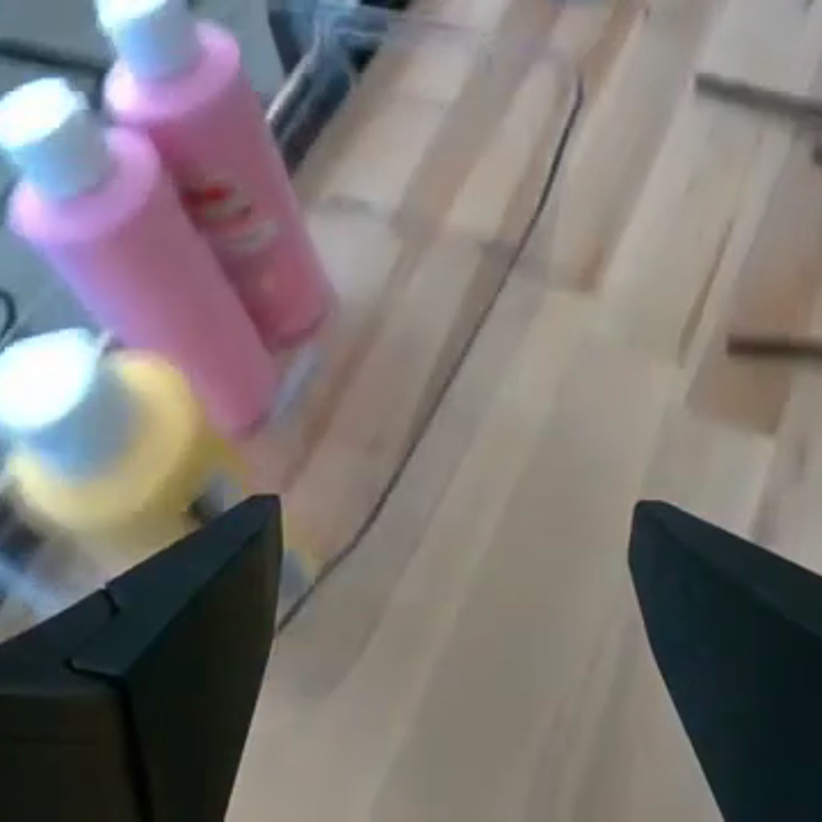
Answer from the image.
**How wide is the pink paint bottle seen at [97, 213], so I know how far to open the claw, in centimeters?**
4.6

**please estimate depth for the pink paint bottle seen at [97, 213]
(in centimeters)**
22.4

